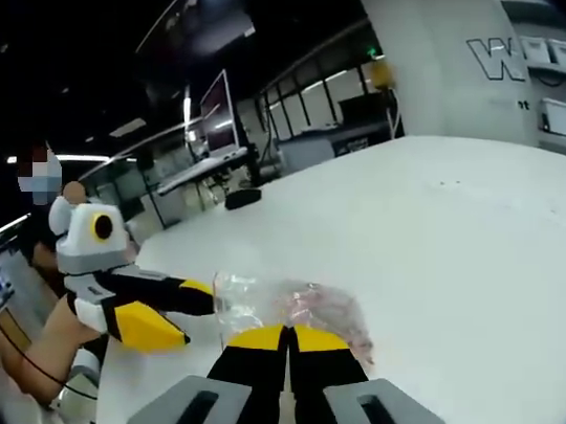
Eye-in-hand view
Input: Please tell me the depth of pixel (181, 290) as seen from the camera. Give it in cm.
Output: Pixel (181, 290) lies at roughly 16.2 centimetres from the camera.
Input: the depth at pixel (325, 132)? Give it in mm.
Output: Measured from the camera, pixel (325, 132) is 2391 millimetres away.
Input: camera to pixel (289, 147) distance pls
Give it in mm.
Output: Looking through the camera, pixel (289, 147) is about 2696 millimetres away.
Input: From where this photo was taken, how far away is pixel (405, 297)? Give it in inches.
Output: Measured from the camera, pixel (405, 297) is 6.2 inches away.
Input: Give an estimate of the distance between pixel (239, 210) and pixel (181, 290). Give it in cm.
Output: The real-world distance between pixel (239, 210) and pixel (181, 290) is approximately 35.7 centimetres.
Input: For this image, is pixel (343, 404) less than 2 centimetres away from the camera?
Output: No
